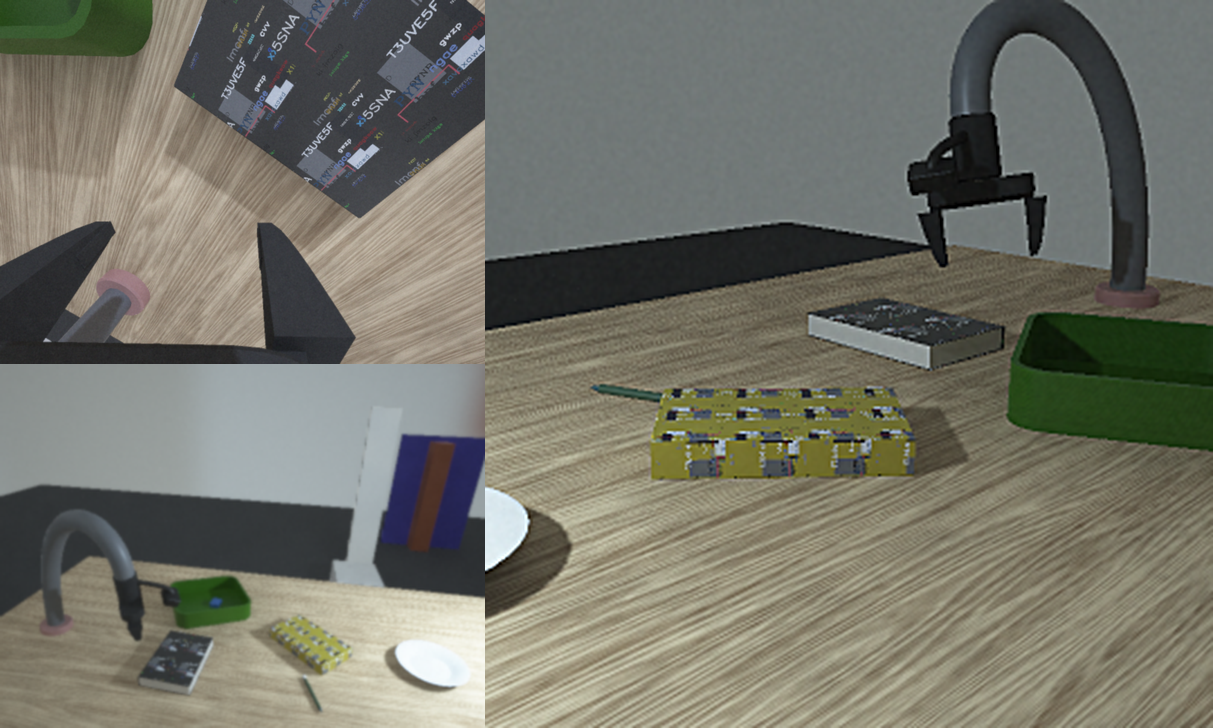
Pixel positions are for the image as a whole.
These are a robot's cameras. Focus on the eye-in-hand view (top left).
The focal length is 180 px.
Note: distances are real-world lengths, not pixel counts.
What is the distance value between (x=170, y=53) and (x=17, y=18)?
0.162 m

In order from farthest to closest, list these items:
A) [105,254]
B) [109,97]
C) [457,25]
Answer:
1. [105,254]
2. [109,97]
3. [457,25]

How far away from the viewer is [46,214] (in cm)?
29.4

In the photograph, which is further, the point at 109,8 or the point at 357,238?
the point at 357,238

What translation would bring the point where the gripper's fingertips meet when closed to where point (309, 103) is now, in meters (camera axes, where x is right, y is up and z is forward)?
(0.089, 0.089, 0.006)

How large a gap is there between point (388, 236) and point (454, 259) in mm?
66

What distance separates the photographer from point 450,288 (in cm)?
19.9

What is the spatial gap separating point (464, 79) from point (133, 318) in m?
0.547

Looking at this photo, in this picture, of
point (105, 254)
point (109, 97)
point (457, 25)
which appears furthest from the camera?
point (105, 254)

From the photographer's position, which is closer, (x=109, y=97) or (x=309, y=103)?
(x=309, y=103)

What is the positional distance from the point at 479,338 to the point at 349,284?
15.8 centimetres

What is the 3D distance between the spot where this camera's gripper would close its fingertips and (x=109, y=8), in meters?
0.157

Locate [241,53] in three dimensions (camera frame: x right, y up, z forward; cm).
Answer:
(-0.1, 9.2, 13.1)

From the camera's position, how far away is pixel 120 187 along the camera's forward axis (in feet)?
0.787

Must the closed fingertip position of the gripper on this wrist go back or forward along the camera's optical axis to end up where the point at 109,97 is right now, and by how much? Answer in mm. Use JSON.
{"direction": "forward", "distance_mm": 66}

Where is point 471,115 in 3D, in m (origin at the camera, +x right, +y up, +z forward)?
(0.147, 0.043, 0.119)

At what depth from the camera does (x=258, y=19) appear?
0.401 ft

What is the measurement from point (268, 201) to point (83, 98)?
0.761 ft

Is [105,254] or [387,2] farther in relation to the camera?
[105,254]

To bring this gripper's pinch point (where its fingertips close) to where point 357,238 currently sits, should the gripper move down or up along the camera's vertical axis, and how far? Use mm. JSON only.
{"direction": "down", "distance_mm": 28}

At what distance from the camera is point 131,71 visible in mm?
180

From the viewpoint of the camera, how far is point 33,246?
339mm

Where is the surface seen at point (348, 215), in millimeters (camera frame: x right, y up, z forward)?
(110, -34, 190)

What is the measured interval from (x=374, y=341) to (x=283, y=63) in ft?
1.182

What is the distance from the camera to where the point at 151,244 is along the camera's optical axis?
0.888 ft

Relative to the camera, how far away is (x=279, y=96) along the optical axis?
137 mm

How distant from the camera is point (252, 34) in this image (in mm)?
126
